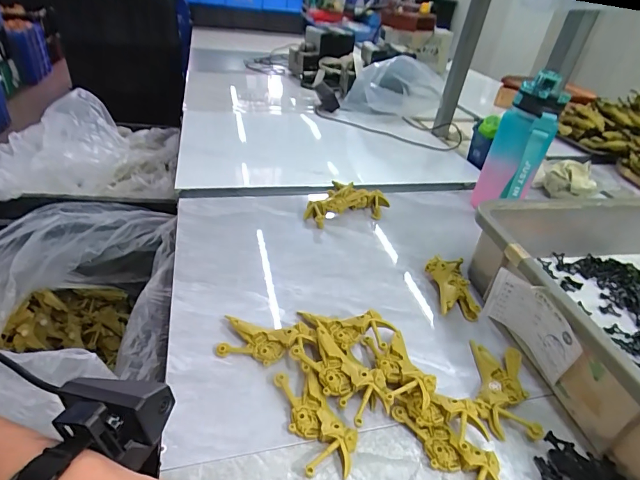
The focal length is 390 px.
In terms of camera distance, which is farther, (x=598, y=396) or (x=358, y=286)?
(x=358, y=286)

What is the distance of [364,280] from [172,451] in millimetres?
276

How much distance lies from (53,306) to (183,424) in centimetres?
58.4

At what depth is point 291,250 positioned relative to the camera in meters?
0.524

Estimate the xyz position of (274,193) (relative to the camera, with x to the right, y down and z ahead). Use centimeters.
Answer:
(-7.4, -7.6, 64.1)

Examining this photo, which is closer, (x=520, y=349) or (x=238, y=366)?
(x=238, y=366)

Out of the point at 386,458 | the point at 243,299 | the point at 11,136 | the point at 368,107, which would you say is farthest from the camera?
the point at 368,107

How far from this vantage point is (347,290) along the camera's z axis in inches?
18.58

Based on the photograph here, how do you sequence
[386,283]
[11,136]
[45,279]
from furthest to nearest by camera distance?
[11,136] > [45,279] > [386,283]

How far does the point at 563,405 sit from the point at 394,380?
0.165 meters

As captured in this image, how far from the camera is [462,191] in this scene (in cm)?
71.5

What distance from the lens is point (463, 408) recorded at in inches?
13.12

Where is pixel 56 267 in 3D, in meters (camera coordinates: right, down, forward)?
(-0.455, 0.048, 0.674)

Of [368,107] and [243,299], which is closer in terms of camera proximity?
[243,299]

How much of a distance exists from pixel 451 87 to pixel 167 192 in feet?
2.217

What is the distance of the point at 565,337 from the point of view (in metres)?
0.352

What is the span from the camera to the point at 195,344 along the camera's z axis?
15.31 inches

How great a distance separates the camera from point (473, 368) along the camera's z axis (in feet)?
1.310

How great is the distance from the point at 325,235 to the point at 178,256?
199 mm

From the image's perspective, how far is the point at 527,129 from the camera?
1.832ft

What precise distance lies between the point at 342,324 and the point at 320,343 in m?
0.036

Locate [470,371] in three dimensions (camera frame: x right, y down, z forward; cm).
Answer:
(15.2, 13.3, 39.6)

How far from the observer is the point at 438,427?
33.3 centimetres
